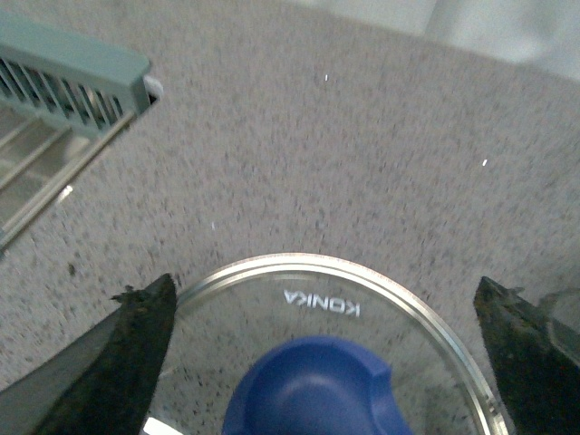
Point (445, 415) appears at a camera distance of 0.15 meters.
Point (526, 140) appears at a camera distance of 0.27 meters.
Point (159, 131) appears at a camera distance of 0.24 meters.
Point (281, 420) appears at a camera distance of 0.11 meters.
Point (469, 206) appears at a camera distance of 0.22 meters.
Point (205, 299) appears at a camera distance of 0.17 meters.
